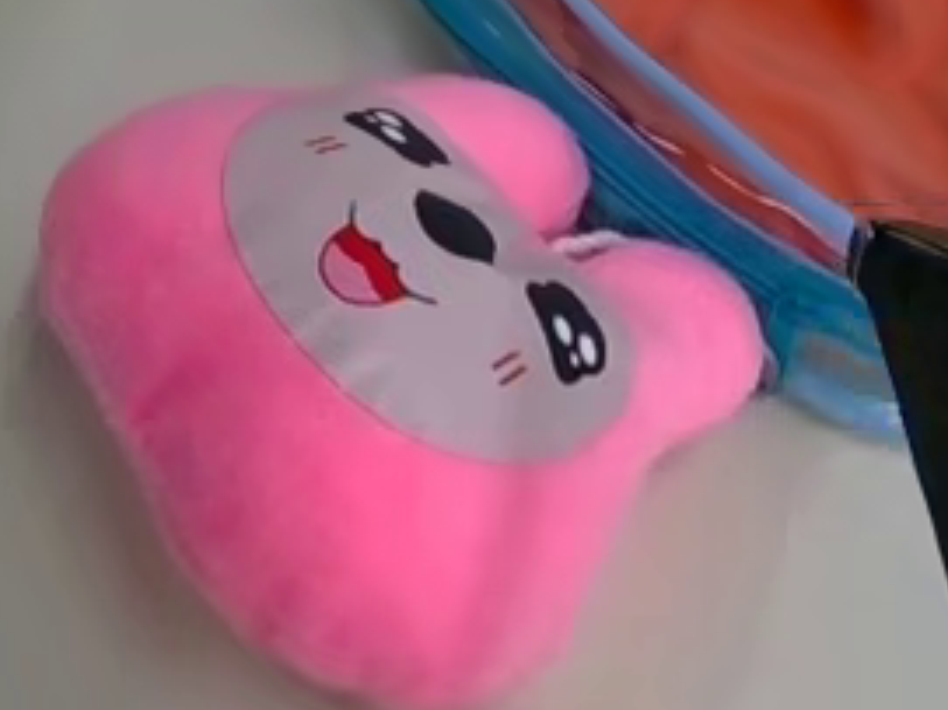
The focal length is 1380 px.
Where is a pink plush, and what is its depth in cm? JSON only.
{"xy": [393, 410], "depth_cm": 16.3}
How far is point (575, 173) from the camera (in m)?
0.218
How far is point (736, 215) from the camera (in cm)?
21.1
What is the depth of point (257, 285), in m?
0.172
